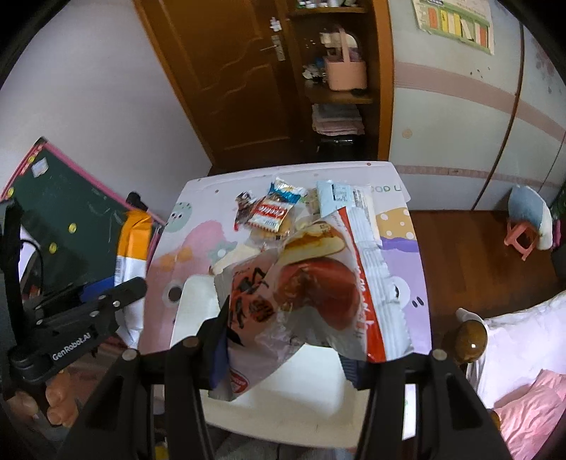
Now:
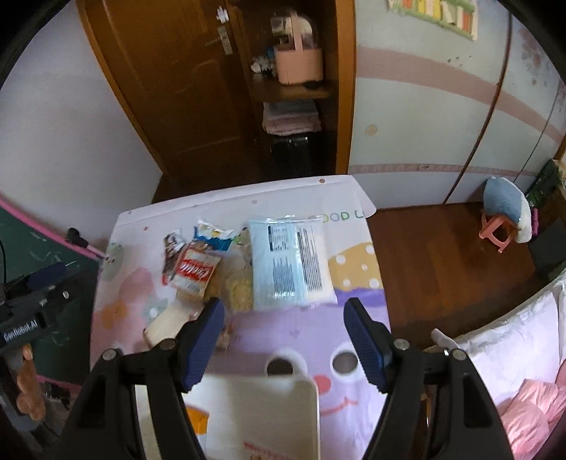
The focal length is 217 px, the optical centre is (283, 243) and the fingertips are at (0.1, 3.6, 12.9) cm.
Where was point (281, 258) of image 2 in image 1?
[341, 206]
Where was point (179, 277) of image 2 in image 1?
[258, 216]
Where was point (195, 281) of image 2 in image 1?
[272, 218]
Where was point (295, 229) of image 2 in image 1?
[351, 189]
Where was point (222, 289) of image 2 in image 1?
[293, 227]
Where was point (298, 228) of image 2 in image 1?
[353, 189]
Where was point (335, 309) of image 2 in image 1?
[381, 249]
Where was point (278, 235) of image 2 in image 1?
[339, 191]
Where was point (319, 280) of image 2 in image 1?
[370, 225]
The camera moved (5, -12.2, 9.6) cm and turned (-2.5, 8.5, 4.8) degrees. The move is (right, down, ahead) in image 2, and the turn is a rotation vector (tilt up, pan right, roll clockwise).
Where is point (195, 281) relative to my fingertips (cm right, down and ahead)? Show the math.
In image 1: (272, 218)
Lens distortion: small
Without the rotation = (272, 218) rotated by (2.5, -8.5, -4.8) degrees = (237, 210)
Parallax in y = 210 − 281 = -71 px
Pixels from centre = 210 − 243 = -33 px
Depth = (focal length × move down − pixels from centre × move ahead) ÷ parallax = (217 × (-12.2) − (-33) × 9.6) ÷ (-71) = (-2647.4 − (-316.8)) ÷ (-71) = -2330.6 ÷ (-71) = 32.8 cm
Right of the camera ≈ -14.4 cm
Down from the camera ≈ 6.1 cm
From the fingertips = (right, down, depth) − fingertips = (-14.4, 6.1, 32.8) − (0.1, 3.6, 12.9) = (-14.5, 2.5, 19.9) cm
Is that point where the fingertips would close? no
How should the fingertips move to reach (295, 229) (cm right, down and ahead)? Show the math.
In image 1: (351, 189)
Lens distortion: too large to triangulate
Depth by eye ≈ 35.1 cm
Right of the camera = (x − centre x) × depth ÷ focal length = (295 − 283) × 35.1 ÷ 217 = 1.9 cm
Down from the camera = (y − centre y) × depth ÷ focal length = (229 − 243) × 35.1 ÷ 217 = -2.3 cm
From the fingertips = (right, down, depth) − fingertips = (1.9, -2.3, 35.1) − (0.1, 3.6, 12.9) = (1.8, -5.9, 22.2) cm
Is that point where the fingertips would close? no
